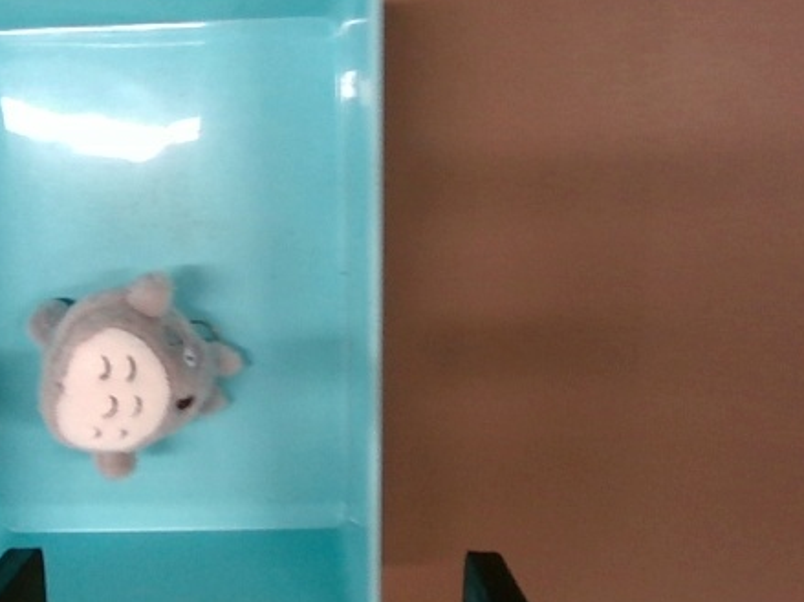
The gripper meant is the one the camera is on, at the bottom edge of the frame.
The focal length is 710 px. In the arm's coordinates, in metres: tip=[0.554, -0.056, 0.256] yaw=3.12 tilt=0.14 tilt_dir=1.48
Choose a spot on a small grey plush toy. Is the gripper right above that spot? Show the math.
Small grey plush toy: pixel (129, 376)
Where the gripper would land: (284, 332)
Error right in the picture ≈ -0.075 m
Error up in the picture ≈ -0.004 m
Picture right, in the arm's axes = (cos(yaw), sin(yaw)) = (cos(3.12), sin(3.12)) = (-1.000, 0.022)
Picture up, in the arm's axes = (-sin(yaw), cos(yaw)) = (-0.022, -1.000)
Move = error right * picture right + error up * picture up = -0.075 * (-1.000, 0.022) + (-0.004) * (-0.022, -1.000) = (0.075, 0.002) m
New position = tip + move = (0.554, -0.056) + (0.075, 0.002) = (0.629, -0.054) m
Distance to move = sqrt(0.075^2 + 0.002^2) = 0.075 m
Lined up (within 0.02 m)? 0.075 >= 0.02, so no
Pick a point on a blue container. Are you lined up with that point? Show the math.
Blue container: pixel (30, 132)
Where the gripper would land: (284, 332)
Error right in the picture ≈ -0.137 m
Error up in the picture ≈ 0.117 m
Picture right, in the arm's axes = (cos(yaw), sin(yaw)) = (cos(3.12), sin(3.12)) = (-1.000, 0.022)
Picture up, in the arm's axes = (-sin(yaw), cos(yaw)) = (-0.022, -1.000)
Move = error right * picture right + error up * picture up = -0.137 * (-1.000, 0.022) + 0.117 * (-0.022, -1.000) = (0.134, -0.120) m
New position = tip + move = (0.554, -0.056) + (0.134, -0.120) = (0.688, -0.176) m
Distance to move = sqrt(0.134^2 + (-0.120)^2) = 0.180 m
Lined up (within 0.02 m)? 0.180 >= 0.02, so no
